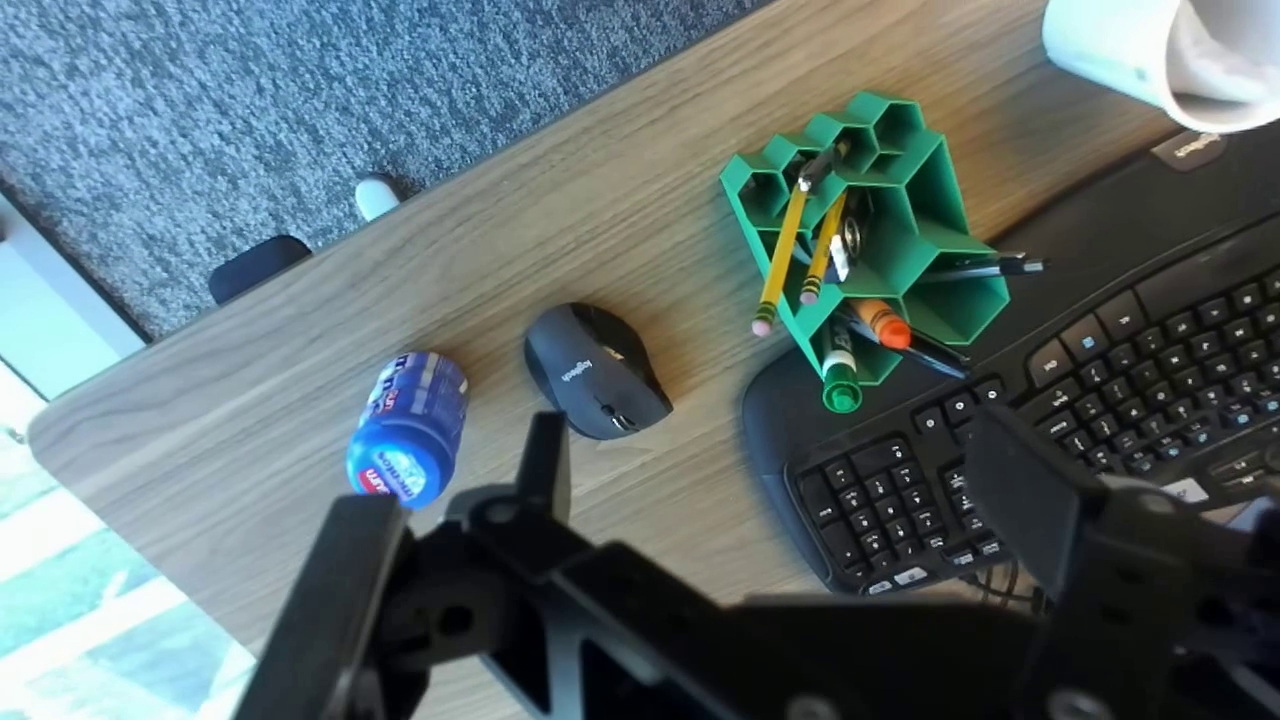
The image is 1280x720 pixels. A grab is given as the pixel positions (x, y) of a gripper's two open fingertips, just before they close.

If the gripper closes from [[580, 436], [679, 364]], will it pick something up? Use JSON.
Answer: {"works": true}

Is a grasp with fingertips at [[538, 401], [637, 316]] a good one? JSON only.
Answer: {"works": true}

